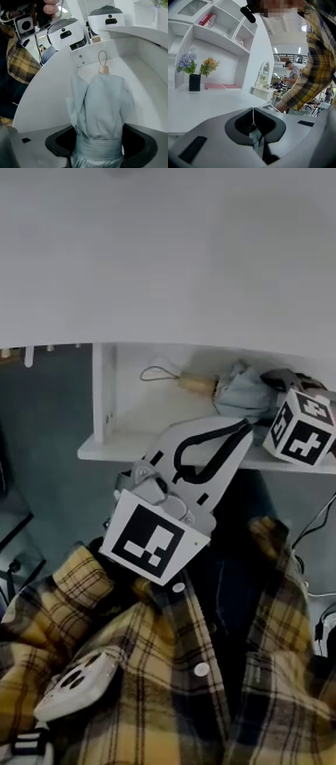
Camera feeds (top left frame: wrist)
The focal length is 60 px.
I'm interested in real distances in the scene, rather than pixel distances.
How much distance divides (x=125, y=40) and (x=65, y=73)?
0.26 meters

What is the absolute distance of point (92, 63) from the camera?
271mm

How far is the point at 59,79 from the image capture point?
0.18 metres

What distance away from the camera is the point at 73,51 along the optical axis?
250 millimetres

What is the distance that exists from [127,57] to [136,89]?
0.17m

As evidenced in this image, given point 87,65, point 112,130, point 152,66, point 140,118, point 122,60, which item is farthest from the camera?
point 87,65

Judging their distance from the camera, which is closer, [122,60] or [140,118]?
[140,118]

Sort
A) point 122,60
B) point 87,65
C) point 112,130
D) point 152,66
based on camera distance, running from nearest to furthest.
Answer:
1. point 112,130
2. point 152,66
3. point 122,60
4. point 87,65

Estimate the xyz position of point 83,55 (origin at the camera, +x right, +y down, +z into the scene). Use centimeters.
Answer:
(-0.4, -11.9, 25.7)

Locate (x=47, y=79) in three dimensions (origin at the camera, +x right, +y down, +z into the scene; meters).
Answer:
(-0.084, -0.012, 0.141)

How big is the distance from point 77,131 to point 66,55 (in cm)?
23.9

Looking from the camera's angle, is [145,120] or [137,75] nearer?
[145,120]

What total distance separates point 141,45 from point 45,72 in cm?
32.9

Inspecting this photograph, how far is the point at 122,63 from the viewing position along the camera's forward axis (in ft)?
0.66

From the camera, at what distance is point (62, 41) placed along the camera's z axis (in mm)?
843

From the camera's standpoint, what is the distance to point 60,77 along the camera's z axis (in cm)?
18.4

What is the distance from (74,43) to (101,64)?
84.3 cm

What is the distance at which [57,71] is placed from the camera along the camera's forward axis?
177mm

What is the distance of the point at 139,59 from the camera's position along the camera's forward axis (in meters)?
0.18

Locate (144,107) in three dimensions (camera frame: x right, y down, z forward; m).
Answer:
(0.132, 0.050, 0.088)

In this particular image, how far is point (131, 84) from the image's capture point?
0.446ft

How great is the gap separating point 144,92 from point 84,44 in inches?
41.01

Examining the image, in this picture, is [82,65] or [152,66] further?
[82,65]
